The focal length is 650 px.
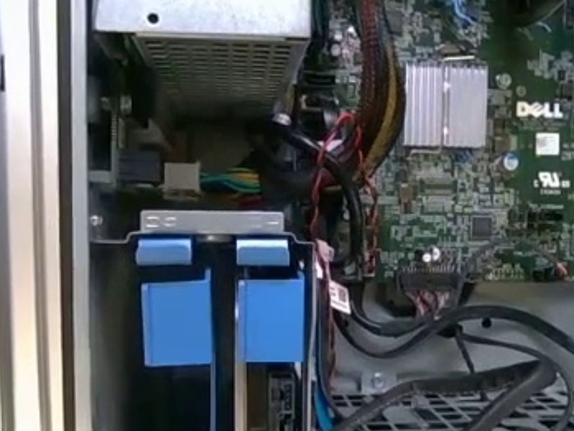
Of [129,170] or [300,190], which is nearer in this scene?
[129,170]

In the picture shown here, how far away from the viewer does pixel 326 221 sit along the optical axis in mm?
296

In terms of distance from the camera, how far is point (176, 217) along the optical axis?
19.9cm

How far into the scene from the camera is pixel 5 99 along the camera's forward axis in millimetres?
344

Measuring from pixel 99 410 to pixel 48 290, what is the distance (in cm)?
15.8

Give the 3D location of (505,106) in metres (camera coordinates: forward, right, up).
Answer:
(0.349, 0.115, 0.057)

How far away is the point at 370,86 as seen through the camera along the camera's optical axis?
274mm

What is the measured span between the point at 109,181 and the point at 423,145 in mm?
187

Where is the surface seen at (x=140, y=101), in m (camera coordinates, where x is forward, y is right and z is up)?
(0.228, -0.050, 0.039)

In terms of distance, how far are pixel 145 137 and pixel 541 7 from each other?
0.615 ft

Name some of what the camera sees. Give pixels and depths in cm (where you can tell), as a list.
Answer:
- thin blue wire [319,402]
- perforated metal cage [536,418]: 30.1 cm

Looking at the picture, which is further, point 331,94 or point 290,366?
point 331,94

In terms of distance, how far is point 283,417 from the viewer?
0.670 ft

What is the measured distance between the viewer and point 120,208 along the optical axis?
0.211 metres

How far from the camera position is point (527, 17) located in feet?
1.025

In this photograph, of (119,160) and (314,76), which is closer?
(119,160)

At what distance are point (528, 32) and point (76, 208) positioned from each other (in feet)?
0.874

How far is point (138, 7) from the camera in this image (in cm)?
19.0
